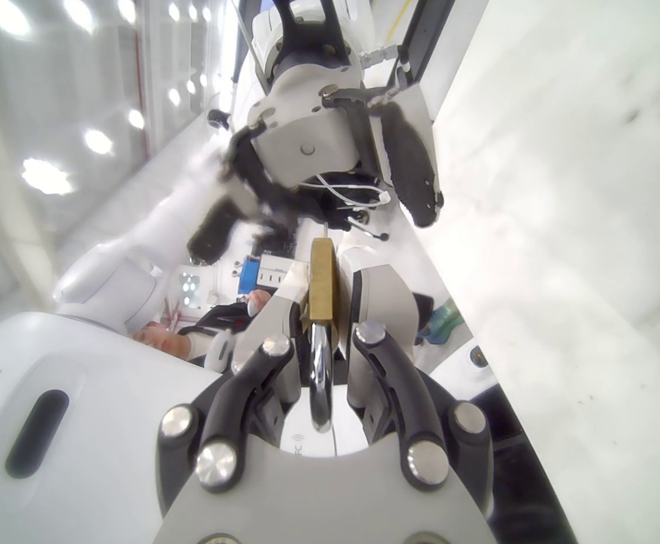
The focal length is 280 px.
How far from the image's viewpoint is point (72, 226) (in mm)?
3910

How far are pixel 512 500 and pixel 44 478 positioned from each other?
73.1cm

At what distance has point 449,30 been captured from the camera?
0.845 meters

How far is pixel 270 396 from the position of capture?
0.248ft

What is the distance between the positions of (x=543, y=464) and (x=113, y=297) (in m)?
0.486

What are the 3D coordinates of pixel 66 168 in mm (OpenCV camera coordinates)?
(-3515, -1382, 3555)

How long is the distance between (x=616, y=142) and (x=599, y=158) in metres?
0.015

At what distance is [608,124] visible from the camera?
0.670 feet

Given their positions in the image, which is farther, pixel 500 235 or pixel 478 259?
pixel 478 259

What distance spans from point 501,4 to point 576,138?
0.854ft

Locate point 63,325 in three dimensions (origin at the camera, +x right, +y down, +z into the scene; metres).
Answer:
(-0.277, 0.055, 0.278)

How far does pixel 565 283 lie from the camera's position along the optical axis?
0.742 feet

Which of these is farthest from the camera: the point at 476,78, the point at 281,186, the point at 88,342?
the point at 476,78

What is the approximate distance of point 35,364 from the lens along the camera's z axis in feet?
0.750

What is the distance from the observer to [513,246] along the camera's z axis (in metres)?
0.284

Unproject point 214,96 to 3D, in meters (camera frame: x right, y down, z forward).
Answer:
(-2.109, -3.191, 4.996)

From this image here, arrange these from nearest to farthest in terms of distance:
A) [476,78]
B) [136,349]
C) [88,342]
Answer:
[88,342] → [136,349] → [476,78]

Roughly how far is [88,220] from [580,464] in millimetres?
5547

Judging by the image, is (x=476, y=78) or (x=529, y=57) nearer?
(x=529, y=57)

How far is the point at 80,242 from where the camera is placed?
3.947 metres

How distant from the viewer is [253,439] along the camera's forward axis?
63 millimetres

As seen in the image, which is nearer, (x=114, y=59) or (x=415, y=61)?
(x=415, y=61)

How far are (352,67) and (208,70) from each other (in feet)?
20.049
